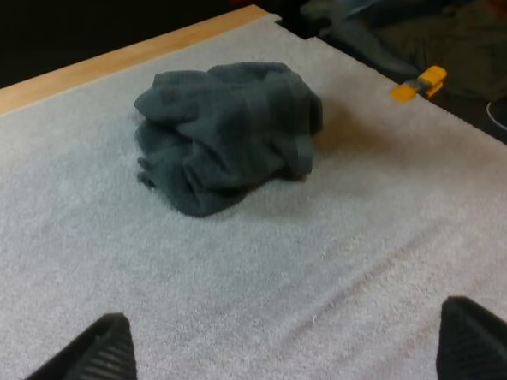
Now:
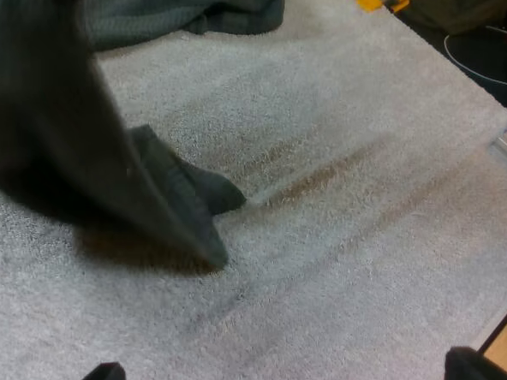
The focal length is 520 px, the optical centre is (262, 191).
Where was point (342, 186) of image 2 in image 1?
[402, 277]
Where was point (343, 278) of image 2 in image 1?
[417, 374]
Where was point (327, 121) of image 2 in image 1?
[378, 214]
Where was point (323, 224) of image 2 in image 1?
[388, 319]
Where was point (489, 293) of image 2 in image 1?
out of view
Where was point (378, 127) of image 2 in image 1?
[430, 213]
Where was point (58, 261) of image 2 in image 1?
out of view
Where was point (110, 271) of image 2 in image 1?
out of view
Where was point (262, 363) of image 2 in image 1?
out of view
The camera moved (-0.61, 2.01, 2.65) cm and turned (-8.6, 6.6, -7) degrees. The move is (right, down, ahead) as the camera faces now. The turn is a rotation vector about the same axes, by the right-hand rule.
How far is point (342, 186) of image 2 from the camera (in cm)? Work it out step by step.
In image 1: (402, 277)
Lens distortion: small
With the camera's turn undone = (402, 277) rotated by (8.6, -6.6, 7) degrees = (332, 209)
Parallax in y = 209 − 186 = 23 px
Pixels from centre = 209 − 191 = 18 px
Depth = (focal length × move down − pixels from centre × move ahead) ÷ parallax = (520 × 2.01 − 18 × 2.65) ÷ 23 = (1045.2 − 47.7) ÷ 23 = 997.5 ÷ 23 = 43.4 cm
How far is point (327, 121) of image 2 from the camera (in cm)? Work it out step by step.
In image 1: (378, 214)
Lens distortion: small
With the camera's turn undone = (378, 214) rotated by (8.6, -6.6, 7) degrees = (318, 146)
Parallax in y = 146 − 121 = 25 px
Pixels from centre = 146 − 191 = -45 px
Depth = (focal length × move down − pixels from centre × move ahead) ÷ parallax = (520 × 2.01 − (-45) × 2.65) ÷ 25 = (1045.2 − (-119.25)) ÷ 25 = 1164.45 ÷ 25 = 46.6 cm
